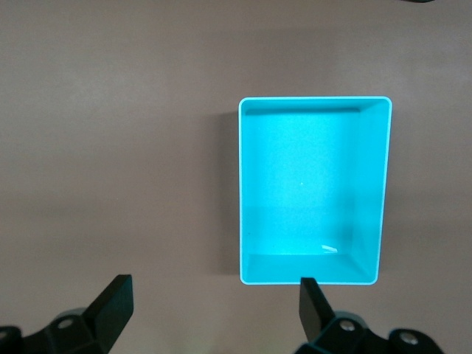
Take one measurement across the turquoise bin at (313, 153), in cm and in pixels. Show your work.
Real span: about 25.7 cm
Edge pixels: (240, 190), (385, 190)
Apparent span = 385 - 240 = 145 px
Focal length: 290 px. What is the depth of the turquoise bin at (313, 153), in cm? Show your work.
Depth = focal length * real span / apparent span = 290 * 25.7 / 145 = 51.4 cm
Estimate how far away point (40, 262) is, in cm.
60.9
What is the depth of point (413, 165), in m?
0.550
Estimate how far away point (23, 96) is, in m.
0.553
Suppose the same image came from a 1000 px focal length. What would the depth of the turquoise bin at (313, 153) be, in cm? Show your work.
Depth = focal length * real span / apparent span = 1000 * 25.7 / 145 = 177.2 cm
